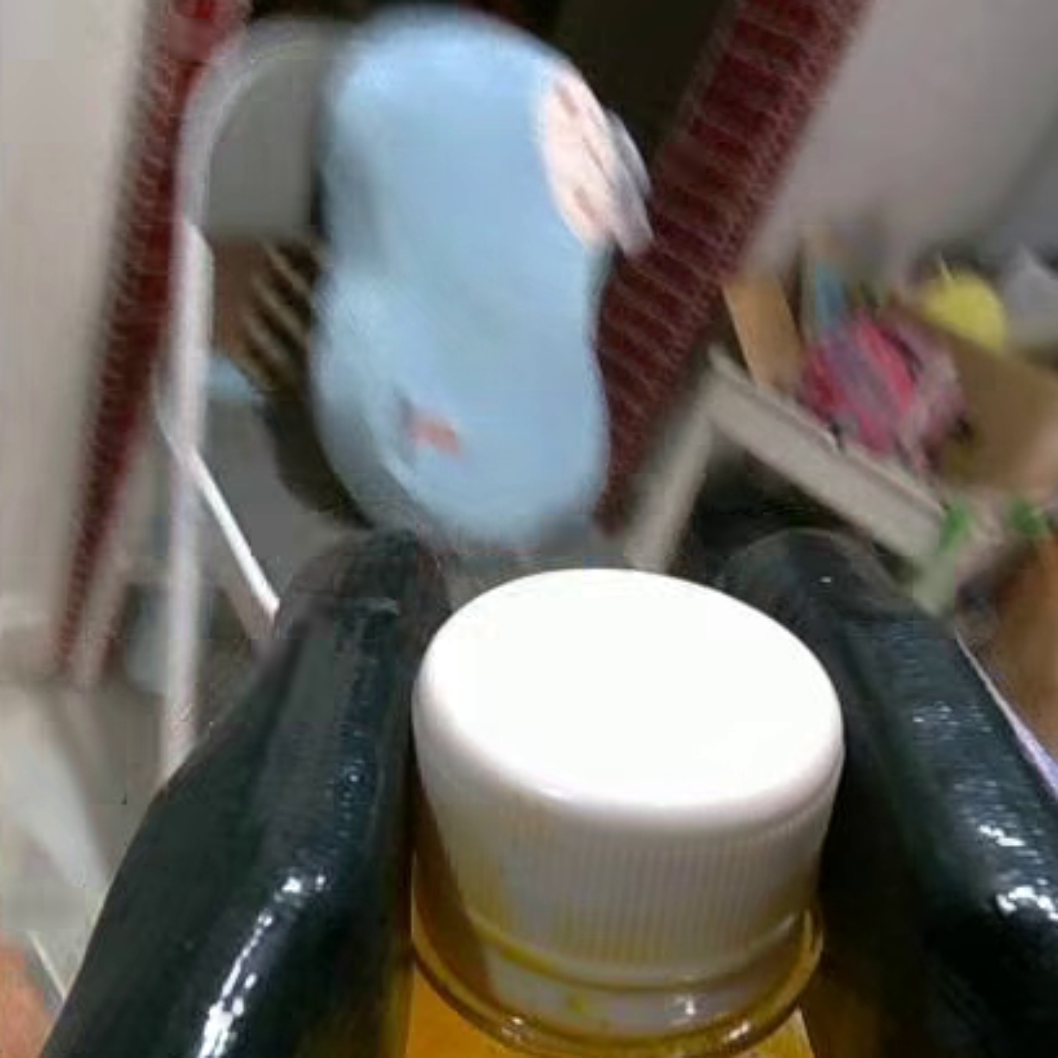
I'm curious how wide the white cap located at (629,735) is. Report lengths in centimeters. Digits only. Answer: 2.5
